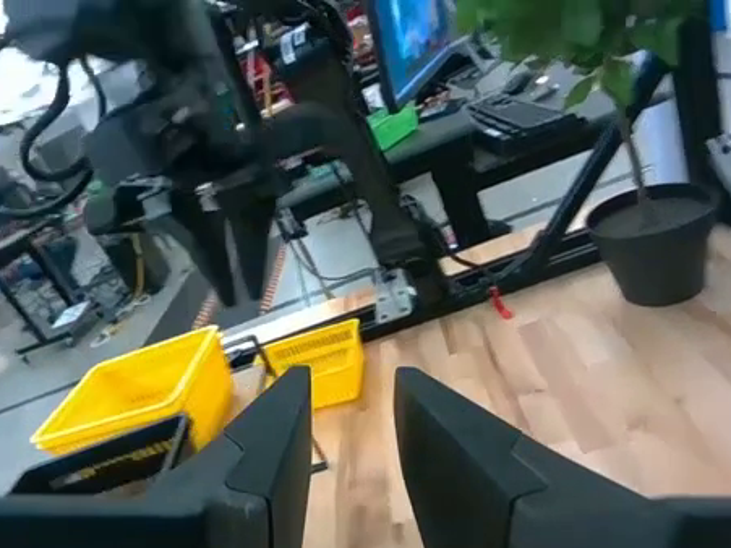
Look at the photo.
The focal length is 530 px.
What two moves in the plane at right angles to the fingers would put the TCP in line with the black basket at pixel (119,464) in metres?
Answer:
0.160 m left, 0.213 m down.
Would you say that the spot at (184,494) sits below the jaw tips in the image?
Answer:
Yes.
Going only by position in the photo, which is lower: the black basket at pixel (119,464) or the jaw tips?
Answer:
The black basket at pixel (119,464).
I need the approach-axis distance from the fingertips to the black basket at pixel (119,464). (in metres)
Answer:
0.249 m.
